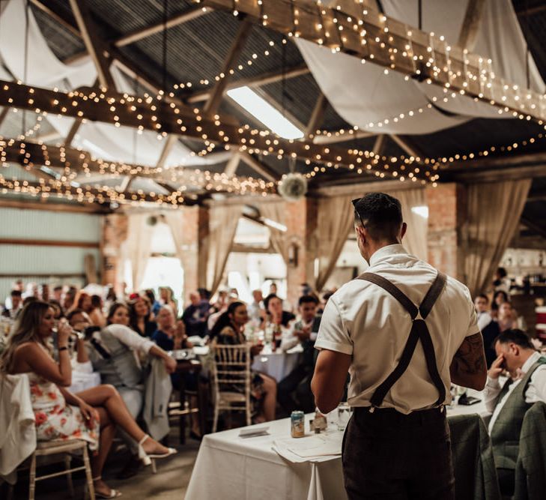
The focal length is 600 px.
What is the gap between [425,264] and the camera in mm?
1886

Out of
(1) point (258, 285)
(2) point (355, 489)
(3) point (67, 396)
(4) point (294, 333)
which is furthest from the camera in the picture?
(1) point (258, 285)

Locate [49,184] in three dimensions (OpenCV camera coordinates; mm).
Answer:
(-4037, -1192, 10812)

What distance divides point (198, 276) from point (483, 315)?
7815 millimetres

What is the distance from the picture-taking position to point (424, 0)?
5.48 metres

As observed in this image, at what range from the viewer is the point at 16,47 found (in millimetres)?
7395

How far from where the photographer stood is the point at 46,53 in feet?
24.3

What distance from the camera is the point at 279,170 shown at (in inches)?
460

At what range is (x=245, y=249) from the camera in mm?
15250

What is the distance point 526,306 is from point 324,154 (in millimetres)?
4416

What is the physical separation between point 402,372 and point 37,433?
2952 mm

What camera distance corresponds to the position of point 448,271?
963cm

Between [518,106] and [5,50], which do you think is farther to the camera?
[5,50]

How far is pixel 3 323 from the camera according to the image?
25.0 ft

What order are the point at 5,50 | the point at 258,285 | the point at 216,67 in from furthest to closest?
the point at 258,285, the point at 216,67, the point at 5,50

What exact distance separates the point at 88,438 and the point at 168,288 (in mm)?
5895

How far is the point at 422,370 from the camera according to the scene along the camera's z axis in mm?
1784

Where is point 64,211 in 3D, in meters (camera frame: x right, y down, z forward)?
(-5.44, -1.02, 15.61)

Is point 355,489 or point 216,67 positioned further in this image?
point 216,67

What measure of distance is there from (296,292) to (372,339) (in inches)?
397

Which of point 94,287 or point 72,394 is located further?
point 94,287

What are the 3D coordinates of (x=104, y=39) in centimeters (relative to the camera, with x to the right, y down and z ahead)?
(-255, -319, 905)

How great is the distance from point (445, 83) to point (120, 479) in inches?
152
